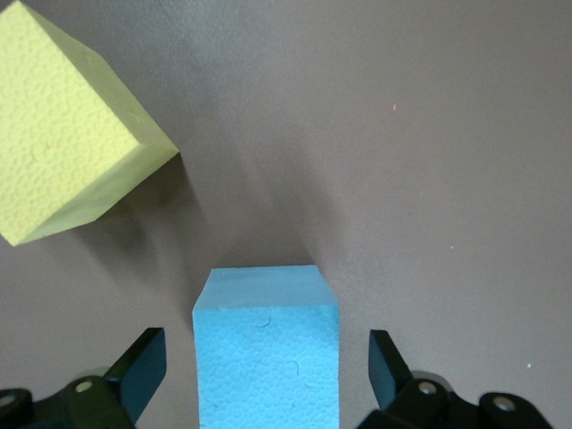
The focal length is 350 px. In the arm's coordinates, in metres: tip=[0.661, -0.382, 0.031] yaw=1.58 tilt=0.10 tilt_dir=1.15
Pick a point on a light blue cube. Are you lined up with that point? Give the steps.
Light blue cube: at (266, 353)
Where the gripper would land: (267, 349)
Gap right in the image ≈ 0.000 m
Gap up in the image ≈ 0.011 m
Image right, in the arm's axes = (cos(yaw), sin(yaw)) = (cos(1.58), sin(1.58)) = (-0.009, 1.000)
Image up, in the arm's axes = (-sin(yaw), cos(yaw)) = (-1.000, -0.009)
Move = gap right × image right + gap up × image up = 0.000 × (-0.009, 1.000) + 0.011 × (-1.000, -0.009) = (-0.011, 0.000) m
Target = tip + move = (0.661, -0.382) + (-0.011, 0.000) = (0.650, -0.382) m
Distance to move = √((-0.011)² + 0.000²) = 0.011 m
Lined up (within 0.02 m)? 0.011 < 0.02, so yes
